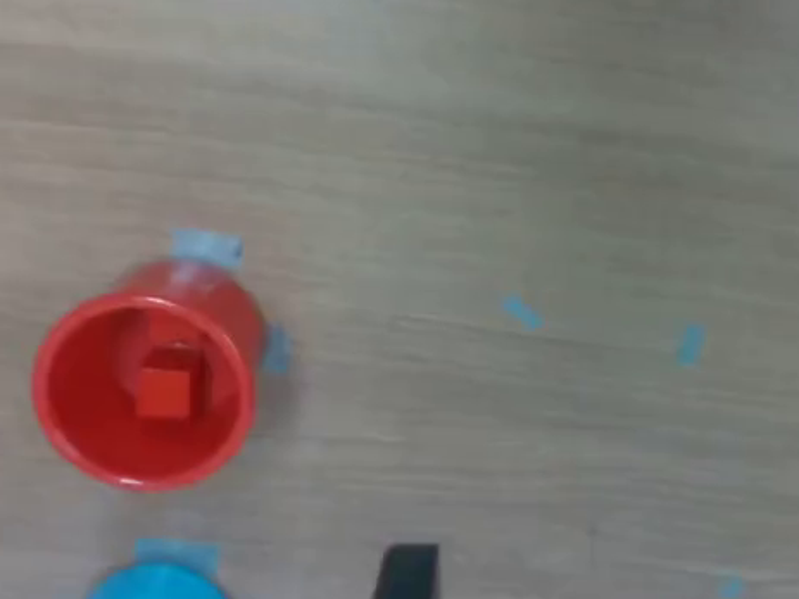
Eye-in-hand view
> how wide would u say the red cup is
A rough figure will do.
9cm
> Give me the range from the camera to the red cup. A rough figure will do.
52cm
